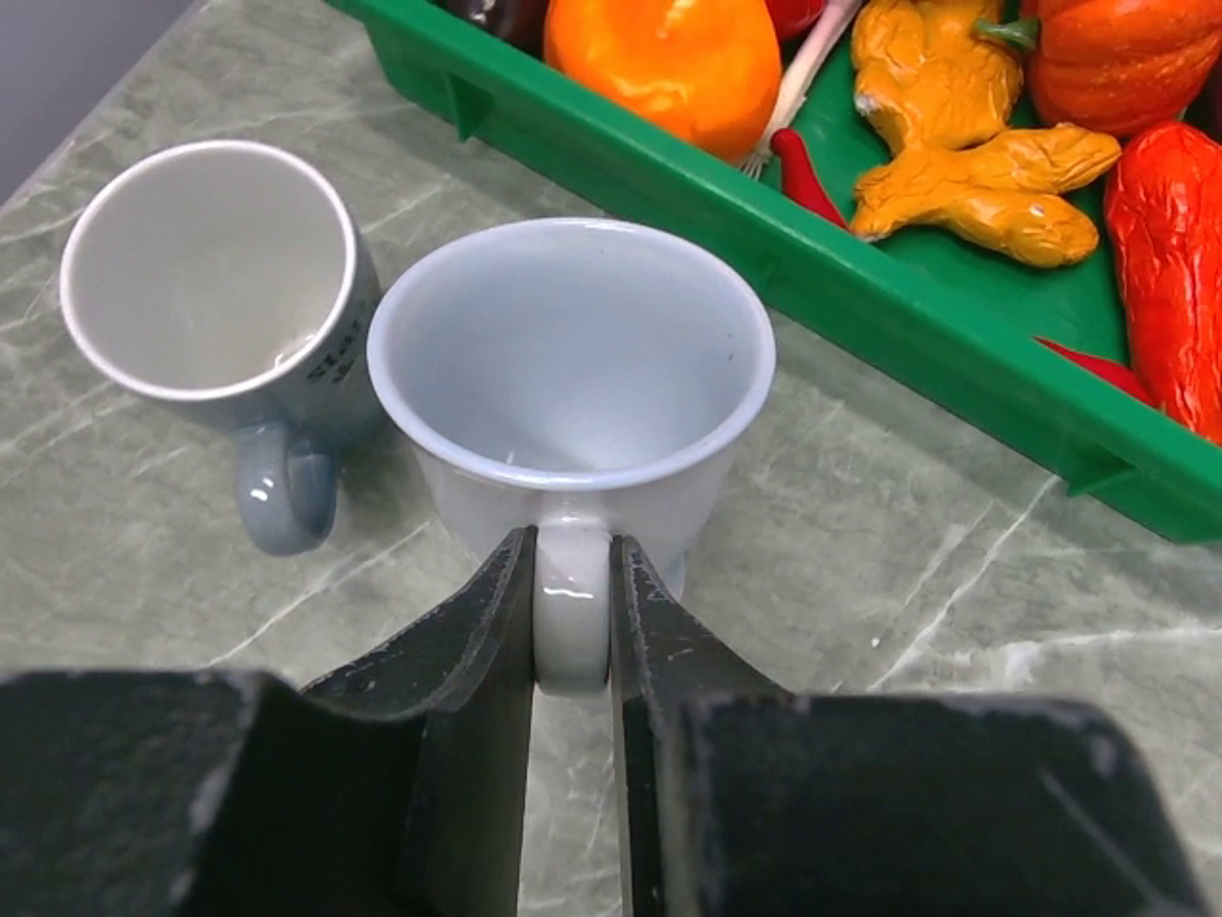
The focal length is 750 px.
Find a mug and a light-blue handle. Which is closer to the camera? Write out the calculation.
Mug: at (218, 281), depth ≈ 20.8 cm
Light-blue handle: at (287, 478), depth ≈ 18.3 cm
Comparison: 18.3 < 20.8
Closer: light-blue handle
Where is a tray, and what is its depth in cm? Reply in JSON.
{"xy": [936, 310], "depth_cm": 20.9}
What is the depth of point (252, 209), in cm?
19.5
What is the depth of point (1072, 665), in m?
0.243
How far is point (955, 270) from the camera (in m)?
0.278
